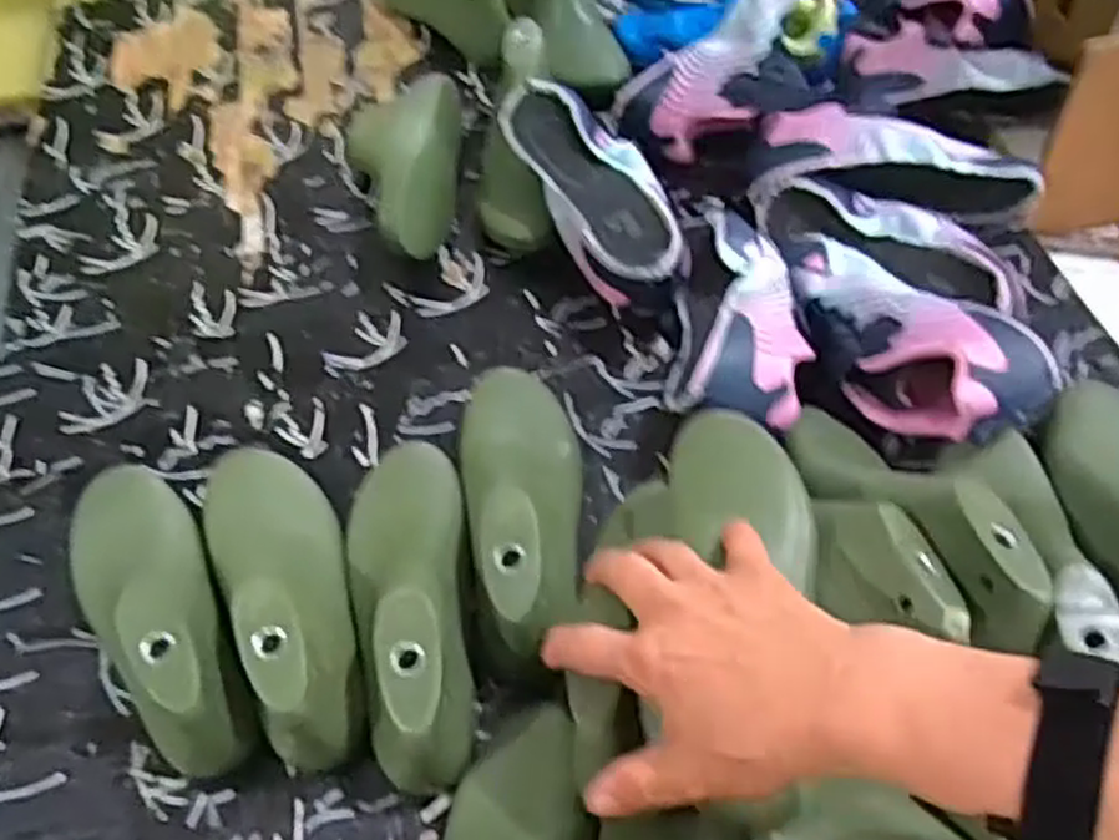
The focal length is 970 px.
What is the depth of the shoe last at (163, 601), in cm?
54.1
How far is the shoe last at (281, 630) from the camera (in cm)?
54.8
